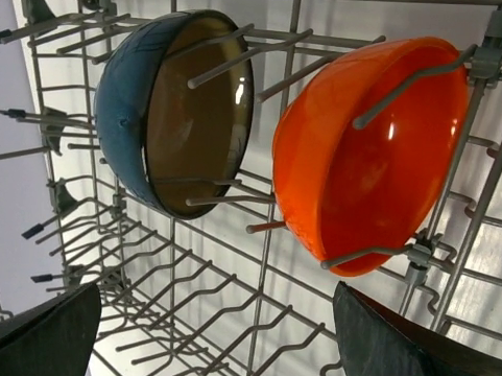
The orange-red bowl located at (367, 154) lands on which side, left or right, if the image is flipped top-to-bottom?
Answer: Right
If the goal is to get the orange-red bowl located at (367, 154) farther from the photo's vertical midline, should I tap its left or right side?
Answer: Left
